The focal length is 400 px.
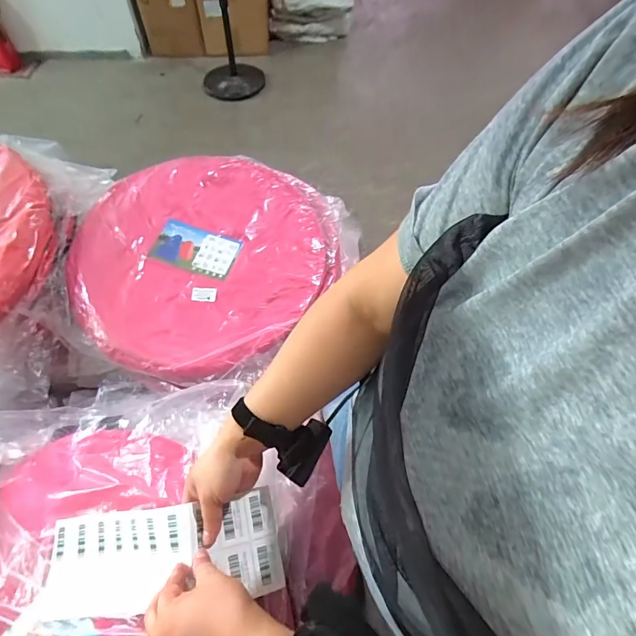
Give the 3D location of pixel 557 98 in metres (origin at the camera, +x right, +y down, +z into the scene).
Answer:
(0.115, -0.106, 0.197)

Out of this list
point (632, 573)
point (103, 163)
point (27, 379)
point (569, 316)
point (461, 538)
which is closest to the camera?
point (632, 573)

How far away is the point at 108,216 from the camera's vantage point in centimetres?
88.3

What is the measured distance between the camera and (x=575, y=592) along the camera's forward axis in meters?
0.16

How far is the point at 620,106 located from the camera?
0.17 meters

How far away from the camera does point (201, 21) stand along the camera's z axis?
2274mm

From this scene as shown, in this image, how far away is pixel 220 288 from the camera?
83.0 cm

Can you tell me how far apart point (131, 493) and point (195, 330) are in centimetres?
35.4

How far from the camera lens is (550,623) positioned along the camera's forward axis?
168 millimetres

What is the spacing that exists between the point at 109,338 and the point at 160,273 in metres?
0.17

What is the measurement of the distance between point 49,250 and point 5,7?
5.940 ft

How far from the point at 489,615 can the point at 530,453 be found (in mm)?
78

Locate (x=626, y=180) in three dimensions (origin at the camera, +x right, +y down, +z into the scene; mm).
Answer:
(128, -58, 173)

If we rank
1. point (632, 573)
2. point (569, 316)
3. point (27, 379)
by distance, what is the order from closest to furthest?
point (632, 573) → point (569, 316) → point (27, 379)

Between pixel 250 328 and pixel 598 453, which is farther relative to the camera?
pixel 250 328

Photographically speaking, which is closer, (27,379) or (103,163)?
(27,379)

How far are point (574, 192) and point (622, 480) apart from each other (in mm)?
120

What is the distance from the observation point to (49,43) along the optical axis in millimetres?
1981

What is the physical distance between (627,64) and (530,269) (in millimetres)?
98

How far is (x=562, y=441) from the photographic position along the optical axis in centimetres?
18.1

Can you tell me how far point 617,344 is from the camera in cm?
16.2

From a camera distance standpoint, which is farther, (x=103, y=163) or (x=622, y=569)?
(x=103, y=163)

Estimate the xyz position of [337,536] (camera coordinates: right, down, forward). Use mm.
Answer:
(30, 364, 662)
